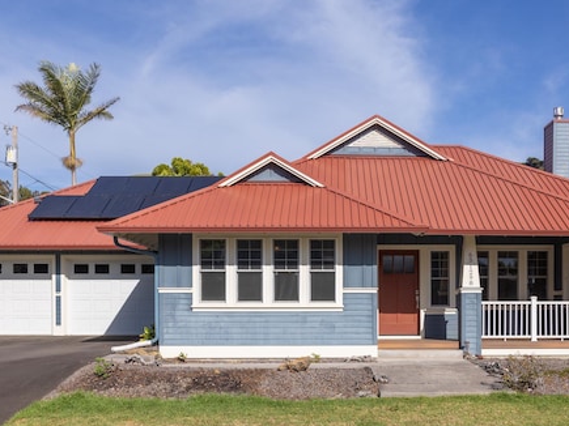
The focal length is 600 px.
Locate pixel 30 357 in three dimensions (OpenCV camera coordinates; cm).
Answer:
(-602, 343, 1410)

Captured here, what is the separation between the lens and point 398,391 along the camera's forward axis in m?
10.6

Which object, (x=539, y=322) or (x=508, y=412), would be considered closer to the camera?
(x=508, y=412)

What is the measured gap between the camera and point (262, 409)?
9.39 m

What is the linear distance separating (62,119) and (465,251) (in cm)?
2246

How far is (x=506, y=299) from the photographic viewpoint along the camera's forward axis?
51.3 ft

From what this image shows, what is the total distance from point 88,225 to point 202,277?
749 cm

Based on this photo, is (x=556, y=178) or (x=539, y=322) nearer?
(x=539, y=322)

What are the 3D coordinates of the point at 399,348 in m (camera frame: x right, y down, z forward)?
(2.59, 3.05, 13.59)

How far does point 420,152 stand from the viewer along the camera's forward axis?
56.9 ft

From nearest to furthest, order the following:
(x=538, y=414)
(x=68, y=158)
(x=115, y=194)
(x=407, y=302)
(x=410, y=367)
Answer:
(x=538, y=414), (x=410, y=367), (x=407, y=302), (x=115, y=194), (x=68, y=158)

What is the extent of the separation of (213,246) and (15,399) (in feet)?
16.1

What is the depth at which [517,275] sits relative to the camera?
15.7 m

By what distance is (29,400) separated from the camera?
1020 cm

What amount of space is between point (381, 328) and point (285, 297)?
10.3 feet

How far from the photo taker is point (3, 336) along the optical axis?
18022 millimetres

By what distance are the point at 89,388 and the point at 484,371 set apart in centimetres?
762

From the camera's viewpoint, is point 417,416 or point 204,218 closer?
point 417,416

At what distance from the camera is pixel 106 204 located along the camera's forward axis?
20.1m

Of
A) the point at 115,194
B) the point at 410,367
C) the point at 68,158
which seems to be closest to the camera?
the point at 410,367

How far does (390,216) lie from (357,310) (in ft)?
7.04

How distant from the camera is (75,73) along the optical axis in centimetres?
2946

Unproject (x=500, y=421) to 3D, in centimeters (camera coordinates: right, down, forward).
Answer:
(309, 299, 867)
